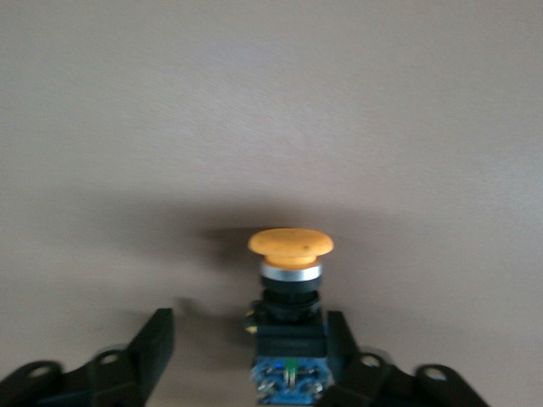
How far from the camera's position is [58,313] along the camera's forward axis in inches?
6.33

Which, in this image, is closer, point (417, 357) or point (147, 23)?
point (147, 23)

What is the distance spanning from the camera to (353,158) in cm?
16.2

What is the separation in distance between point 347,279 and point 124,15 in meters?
0.165

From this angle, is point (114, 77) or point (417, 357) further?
point (417, 357)

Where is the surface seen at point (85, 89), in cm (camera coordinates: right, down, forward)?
(-8.8, -5.4, 15.1)

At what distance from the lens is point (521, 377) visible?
0.180 metres

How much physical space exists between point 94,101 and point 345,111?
11.9 centimetres

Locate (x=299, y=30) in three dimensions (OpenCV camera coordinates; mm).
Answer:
(12, -83, 155)

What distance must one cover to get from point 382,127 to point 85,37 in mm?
146

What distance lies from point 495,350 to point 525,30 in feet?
0.548

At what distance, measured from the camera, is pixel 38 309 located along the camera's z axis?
16.0cm

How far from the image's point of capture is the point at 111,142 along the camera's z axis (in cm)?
15.4

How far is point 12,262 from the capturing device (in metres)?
0.157

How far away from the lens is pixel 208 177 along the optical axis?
159mm

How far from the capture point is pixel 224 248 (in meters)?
0.163

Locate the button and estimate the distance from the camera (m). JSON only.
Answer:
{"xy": [290, 246], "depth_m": 0.143}
